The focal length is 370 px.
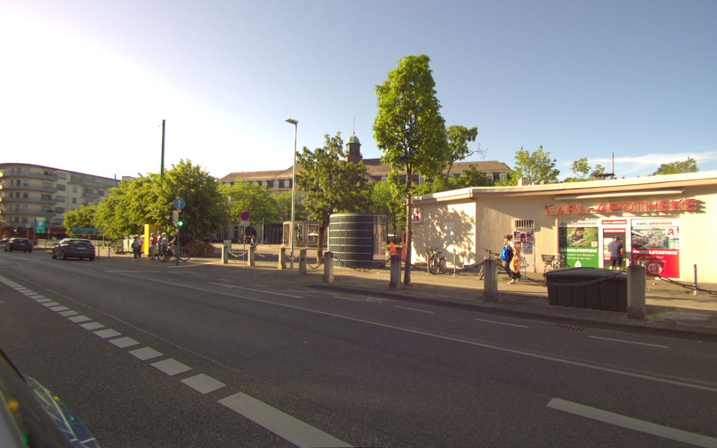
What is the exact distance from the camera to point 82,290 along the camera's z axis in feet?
33.5

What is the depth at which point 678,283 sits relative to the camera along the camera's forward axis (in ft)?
22.9

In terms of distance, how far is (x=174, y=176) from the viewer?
95.6 ft

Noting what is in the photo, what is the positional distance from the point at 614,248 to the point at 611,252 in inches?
8.6

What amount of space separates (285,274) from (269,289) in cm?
438

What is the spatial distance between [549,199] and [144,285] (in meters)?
16.9

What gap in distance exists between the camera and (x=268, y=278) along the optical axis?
15.8m

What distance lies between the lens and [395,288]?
35.7ft

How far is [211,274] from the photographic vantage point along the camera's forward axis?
17613 millimetres

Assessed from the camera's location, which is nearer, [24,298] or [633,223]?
[24,298]

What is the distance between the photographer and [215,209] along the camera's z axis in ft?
97.4

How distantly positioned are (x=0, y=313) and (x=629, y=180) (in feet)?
65.9

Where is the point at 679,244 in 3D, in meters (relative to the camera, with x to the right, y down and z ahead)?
(12.66, 0.83, 14.44)

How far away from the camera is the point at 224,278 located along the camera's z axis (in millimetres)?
16058

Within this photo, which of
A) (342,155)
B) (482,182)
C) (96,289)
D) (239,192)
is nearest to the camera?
(96,289)

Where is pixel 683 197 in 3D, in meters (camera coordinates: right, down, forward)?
(12.70, -0.95, 14.31)

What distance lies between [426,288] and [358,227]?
703 centimetres

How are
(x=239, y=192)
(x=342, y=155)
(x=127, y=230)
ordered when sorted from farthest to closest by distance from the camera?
(x=239, y=192) → (x=127, y=230) → (x=342, y=155)

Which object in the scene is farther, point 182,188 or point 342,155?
point 182,188

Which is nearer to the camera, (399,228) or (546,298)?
(546,298)

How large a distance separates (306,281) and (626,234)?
1334 centimetres

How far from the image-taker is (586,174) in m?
38.5

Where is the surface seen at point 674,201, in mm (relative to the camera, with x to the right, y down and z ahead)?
(12517, -824, 14484)
